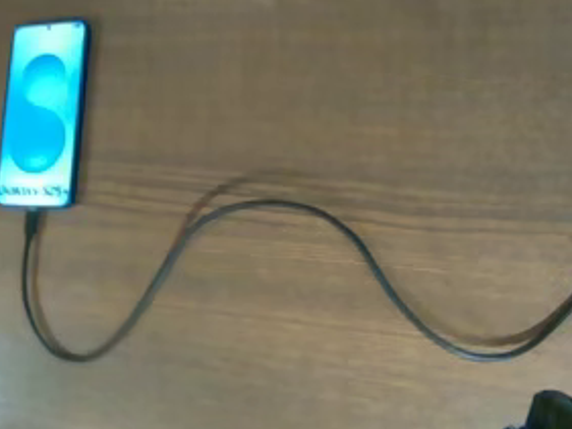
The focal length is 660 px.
Along the camera's viewing axis, the spot at (483, 133) is 46.2 cm out.
Along the camera's viewing axis, the spot at (463, 419) is 44.5 cm out.
The camera sees the spot at (263, 64) at a depth of 50.3 cm.
The distance from the camera to the spot at (310, 405) is 46.6 cm.
In terms of distance to the camera, between the spot at (9, 194) and the spot at (552, 59) the larger belongs to the spot at (9, 194).
The actual distance between the spot at (78, 322) and the spot at (463, 419) is close to 28.7 cm.
The depth of the spot at (78, 322) is 51.1 cm.
